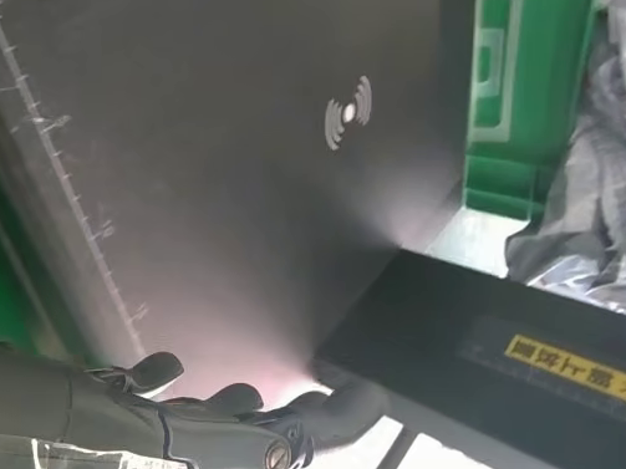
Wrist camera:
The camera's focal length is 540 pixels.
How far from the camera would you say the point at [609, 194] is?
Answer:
56.0 cm.
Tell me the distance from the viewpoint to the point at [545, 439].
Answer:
35.0 cm.
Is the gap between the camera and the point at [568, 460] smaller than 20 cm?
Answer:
No.
